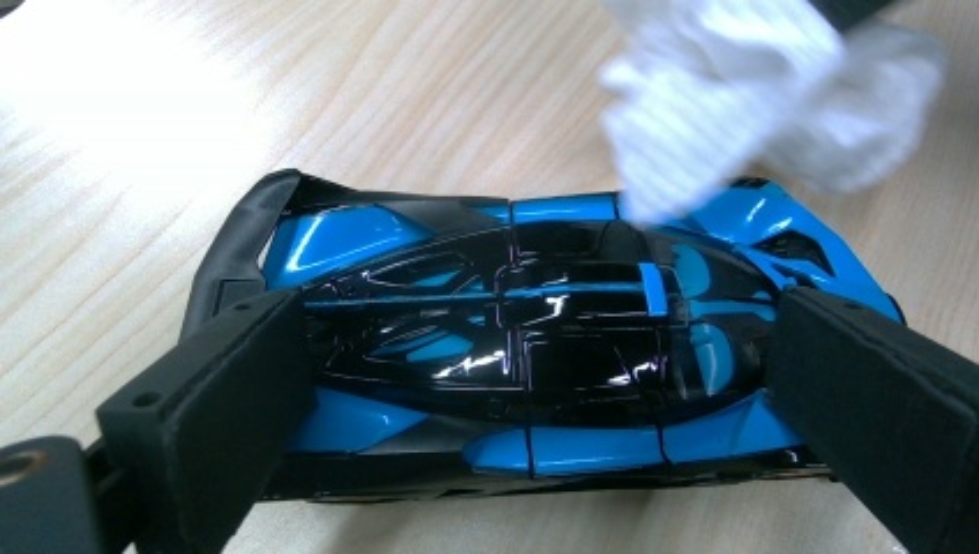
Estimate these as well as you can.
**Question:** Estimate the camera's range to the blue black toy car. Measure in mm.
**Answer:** Roughly 94 mm

